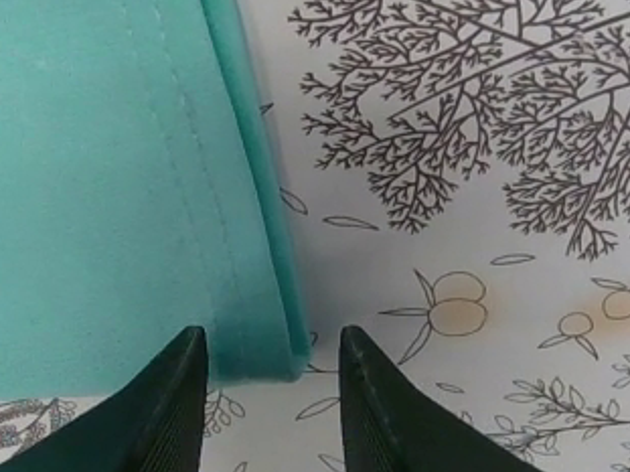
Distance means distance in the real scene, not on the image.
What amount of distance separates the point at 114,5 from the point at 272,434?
9.6 centimetres

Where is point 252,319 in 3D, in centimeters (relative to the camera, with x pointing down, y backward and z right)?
(1.7, -15.8, -1.3)

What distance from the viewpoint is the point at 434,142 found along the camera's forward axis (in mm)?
138

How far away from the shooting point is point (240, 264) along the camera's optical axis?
0.152 m

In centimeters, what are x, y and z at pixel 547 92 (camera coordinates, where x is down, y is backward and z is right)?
(-2.4, -13.3, 3.8)

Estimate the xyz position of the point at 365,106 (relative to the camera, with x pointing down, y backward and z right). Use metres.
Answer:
(-0.022, -0.136, 0.008)

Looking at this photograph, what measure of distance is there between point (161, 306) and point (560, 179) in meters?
0.079

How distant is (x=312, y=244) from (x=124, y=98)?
0.043 m

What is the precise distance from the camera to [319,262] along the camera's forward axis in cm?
15.2

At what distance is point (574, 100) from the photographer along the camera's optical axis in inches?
5.24

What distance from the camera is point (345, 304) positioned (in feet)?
0.512

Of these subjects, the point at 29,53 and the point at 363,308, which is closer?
the point at 29,53

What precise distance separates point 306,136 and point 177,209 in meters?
0.028

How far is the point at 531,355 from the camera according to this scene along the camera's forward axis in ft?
0.522

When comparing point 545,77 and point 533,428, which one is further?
point 533,428

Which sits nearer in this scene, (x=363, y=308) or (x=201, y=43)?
(x=201, y=43)

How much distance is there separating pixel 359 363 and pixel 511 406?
56 mm

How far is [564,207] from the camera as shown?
0.143m

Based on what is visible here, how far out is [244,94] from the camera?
5.36 inches

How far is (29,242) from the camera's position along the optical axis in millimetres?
153

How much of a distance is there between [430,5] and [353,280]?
53 mm
